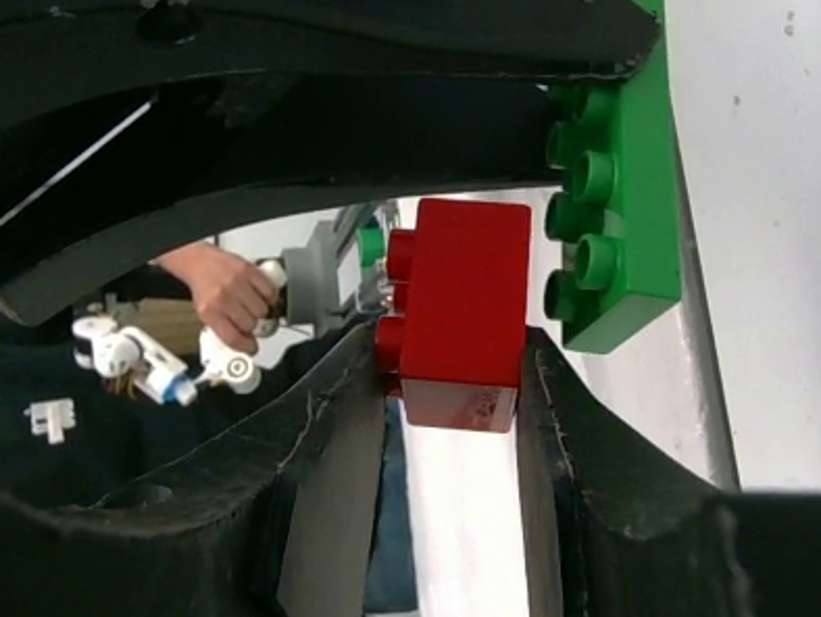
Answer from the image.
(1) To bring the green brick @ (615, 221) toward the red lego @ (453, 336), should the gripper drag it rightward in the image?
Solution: no
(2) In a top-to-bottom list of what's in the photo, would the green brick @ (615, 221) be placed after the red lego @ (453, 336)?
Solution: no
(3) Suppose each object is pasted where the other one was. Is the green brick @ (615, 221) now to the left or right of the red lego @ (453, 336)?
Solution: left
